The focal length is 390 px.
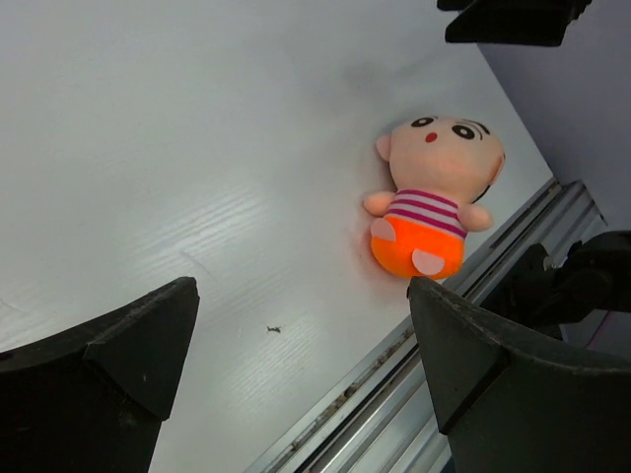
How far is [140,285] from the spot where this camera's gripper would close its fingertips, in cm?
17.8

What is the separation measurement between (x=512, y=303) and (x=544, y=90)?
1.242ft

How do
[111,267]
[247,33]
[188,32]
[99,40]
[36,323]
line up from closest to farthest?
[36,323], [111,267], [99,40], [188,32], [247,33]

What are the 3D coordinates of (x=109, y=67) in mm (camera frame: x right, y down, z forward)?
(-168, -141, 308)

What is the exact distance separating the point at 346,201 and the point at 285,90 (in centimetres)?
12.9

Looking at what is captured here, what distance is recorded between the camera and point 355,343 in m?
0.35

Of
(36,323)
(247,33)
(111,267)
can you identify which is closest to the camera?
(36,323)

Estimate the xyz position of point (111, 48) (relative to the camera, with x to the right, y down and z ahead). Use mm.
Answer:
(-169, -159, 313)

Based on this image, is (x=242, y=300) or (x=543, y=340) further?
(x=242, y=300)

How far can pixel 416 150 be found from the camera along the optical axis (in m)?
0.36

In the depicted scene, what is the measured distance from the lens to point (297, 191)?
364mm

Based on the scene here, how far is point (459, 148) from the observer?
1.160 feet

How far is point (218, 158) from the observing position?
1.095ft

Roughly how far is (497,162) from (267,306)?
25.5 centimetres

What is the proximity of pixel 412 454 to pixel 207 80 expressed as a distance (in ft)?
1.27

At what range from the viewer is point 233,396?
0.944ft

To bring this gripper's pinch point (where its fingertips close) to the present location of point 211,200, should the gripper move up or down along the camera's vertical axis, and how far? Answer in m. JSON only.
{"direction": "up", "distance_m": 0.051}

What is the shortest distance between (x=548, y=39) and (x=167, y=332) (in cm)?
30.7

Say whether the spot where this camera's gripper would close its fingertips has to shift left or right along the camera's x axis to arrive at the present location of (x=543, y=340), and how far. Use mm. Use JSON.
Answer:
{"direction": "right", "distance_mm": 55}

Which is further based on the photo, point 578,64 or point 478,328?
point 578,64

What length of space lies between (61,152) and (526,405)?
31.7 centimetres

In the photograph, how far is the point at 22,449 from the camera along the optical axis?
0.07 metres

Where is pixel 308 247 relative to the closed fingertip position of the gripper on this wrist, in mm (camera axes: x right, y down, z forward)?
(-4, -11, 205)

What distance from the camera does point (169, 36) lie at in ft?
1.12

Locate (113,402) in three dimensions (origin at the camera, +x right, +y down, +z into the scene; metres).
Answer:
(-0.048, 0.038, 0.089)

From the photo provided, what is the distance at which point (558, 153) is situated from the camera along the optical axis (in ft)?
2.10

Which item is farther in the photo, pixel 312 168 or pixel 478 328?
pixel 312 168
